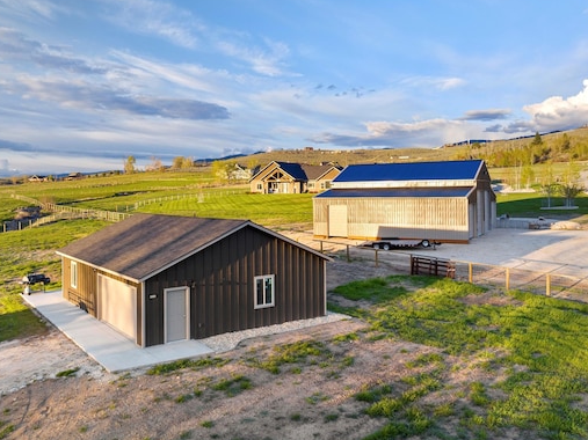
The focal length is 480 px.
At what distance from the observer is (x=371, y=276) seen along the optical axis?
27.3 metres

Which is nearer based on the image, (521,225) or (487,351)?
(487,351)

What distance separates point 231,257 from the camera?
17.5 meters

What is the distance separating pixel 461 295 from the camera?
2232 cm

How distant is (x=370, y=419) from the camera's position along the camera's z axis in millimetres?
10738

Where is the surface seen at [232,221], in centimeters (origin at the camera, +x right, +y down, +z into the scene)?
(-234, 7, 1820)

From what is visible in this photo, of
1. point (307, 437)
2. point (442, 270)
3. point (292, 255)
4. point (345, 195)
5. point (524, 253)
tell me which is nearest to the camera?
point (307, 437)

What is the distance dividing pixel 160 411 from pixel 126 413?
30.0 inches

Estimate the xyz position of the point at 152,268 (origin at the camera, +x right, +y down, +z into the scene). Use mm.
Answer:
(-4765, 1624, 15999)

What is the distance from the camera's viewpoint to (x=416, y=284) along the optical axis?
24786 millimetres

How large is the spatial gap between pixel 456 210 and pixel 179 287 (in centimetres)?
2792

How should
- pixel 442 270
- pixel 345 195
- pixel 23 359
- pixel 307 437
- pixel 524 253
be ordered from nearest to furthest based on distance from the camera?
pixel 307 437 → pixel 23 359 → pixel 442 270 → pixel 524 253 → pixel 345 195

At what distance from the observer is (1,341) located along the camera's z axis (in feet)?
56.6

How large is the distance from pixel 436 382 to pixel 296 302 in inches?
293

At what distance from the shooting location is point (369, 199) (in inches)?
1653

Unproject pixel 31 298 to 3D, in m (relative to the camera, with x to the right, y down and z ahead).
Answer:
(-13.26, 3.97, 23.67)

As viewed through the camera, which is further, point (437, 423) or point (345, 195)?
point (345, 195)

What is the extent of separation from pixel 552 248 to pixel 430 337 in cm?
2201

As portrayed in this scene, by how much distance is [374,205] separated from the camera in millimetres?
41863

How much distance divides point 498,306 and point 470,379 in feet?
27.1

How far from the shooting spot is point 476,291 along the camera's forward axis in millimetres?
22844

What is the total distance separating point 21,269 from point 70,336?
17.5m

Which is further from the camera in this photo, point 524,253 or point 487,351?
point 524,253
